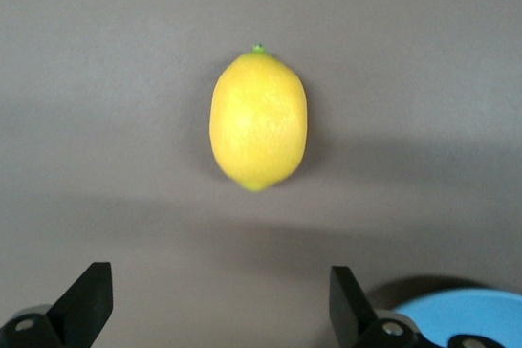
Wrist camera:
Q1. Should the end effector go left or right so it's aligned with the lemon?
Options: right | left
A1. right

Q2. Horizontal and vertical move so the jaws point at the blue plate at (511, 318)?
Options: right 198 mm, up 70 mm | left 198 mm, up 70 mm | left 198 mm, down 70 mm | right 198 mm, down 70 mm
A2. right 198 mm, down 70 mm

Q3. How much further along its pointing direction must the tool tip go to reach the level of the lemon?
Options: 88 mm | 43 mm | 61 mm | 126 mm
A3. 61 mm

